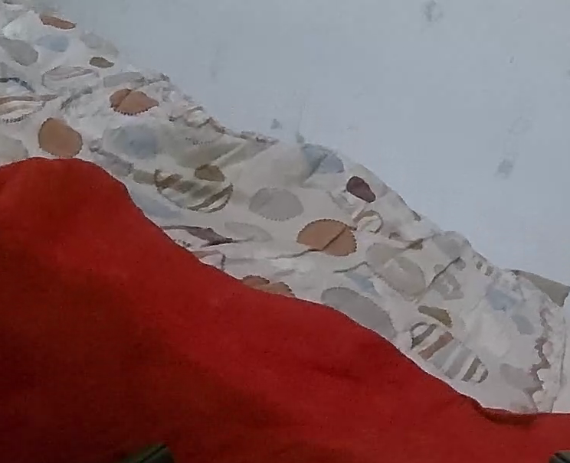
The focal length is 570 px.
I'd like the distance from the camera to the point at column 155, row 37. 167.2 centimetres.
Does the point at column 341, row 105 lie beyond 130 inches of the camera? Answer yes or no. No.
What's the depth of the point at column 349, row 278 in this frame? 51.2 centimetres.
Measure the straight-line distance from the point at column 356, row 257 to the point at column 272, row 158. 18.6 centimetres.
